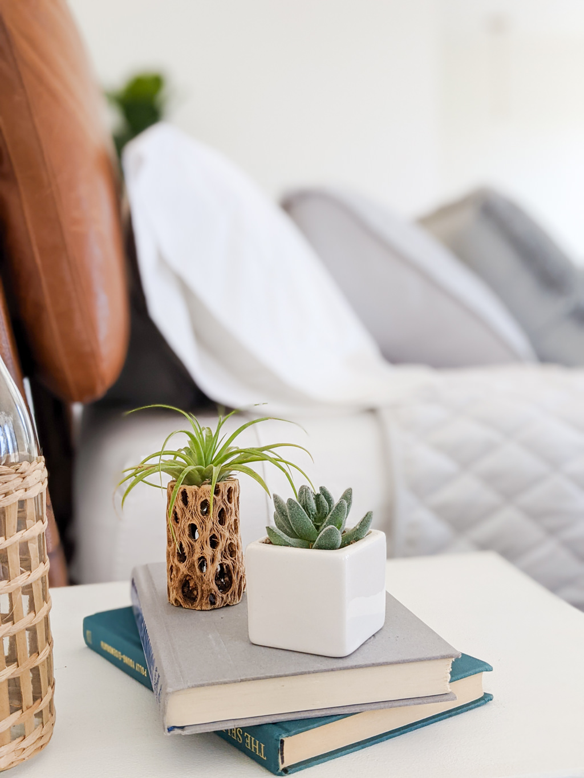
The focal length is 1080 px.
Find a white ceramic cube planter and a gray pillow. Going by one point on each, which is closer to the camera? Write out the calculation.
White ceramic cube planter: at (315, 595), depth ≈ 58.7 cm
Gray pillow: at (406, 285), depth ≈ 145.8 cm
Depths: 58.7 < 145.8
Closer: white ceramic cube planter
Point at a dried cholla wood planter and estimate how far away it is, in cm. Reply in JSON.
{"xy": [206, 547], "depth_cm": 65.1}
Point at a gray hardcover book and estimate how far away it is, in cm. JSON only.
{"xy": [276, 677], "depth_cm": 56.8}
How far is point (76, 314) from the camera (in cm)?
88.5
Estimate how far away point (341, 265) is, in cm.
150.2
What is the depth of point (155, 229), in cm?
104.9
